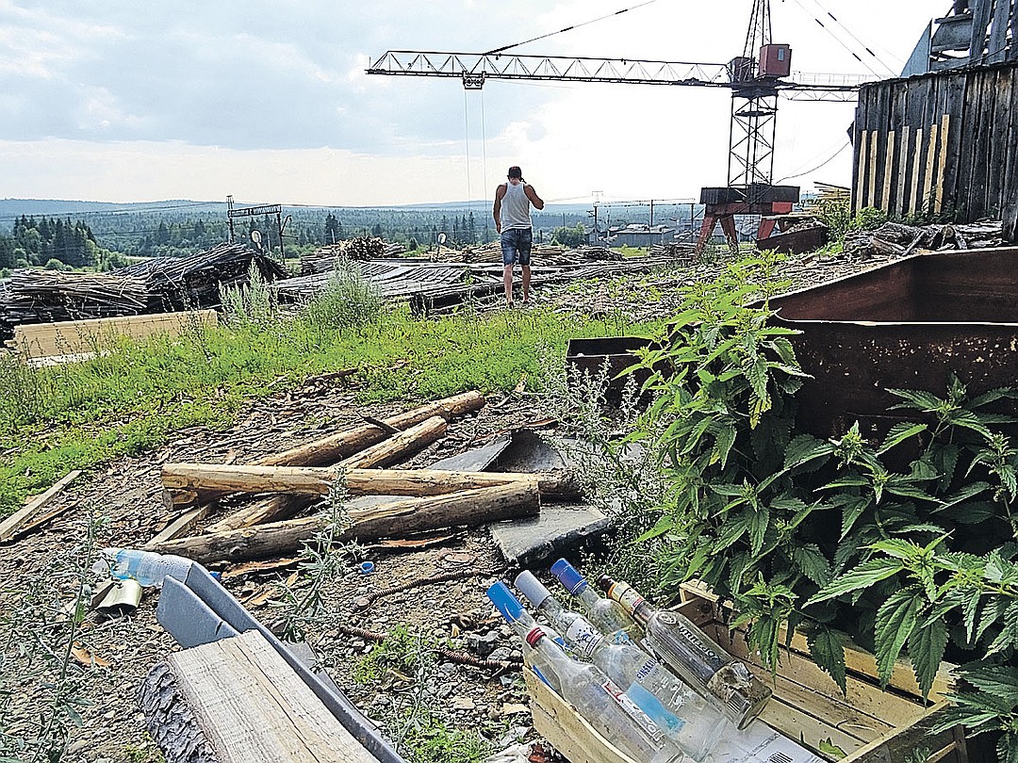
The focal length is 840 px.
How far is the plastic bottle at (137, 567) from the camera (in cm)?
277.3
